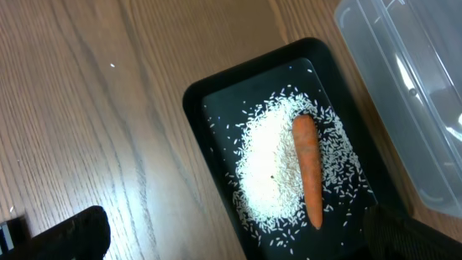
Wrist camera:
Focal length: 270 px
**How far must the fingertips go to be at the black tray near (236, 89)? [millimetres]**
approximately 270 millimetres

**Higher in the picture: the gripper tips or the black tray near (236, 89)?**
the black tray near (236, 89)

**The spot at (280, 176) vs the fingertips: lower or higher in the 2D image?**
higher

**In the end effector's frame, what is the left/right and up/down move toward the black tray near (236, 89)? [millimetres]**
1 millimetre right, then 44 millimetres down

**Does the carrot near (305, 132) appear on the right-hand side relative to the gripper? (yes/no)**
yes

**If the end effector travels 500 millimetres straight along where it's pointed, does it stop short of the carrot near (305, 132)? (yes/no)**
no

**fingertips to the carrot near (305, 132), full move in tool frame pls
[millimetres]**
83 millimetres right, then 81 millimetres down, then 217 millimetres forward

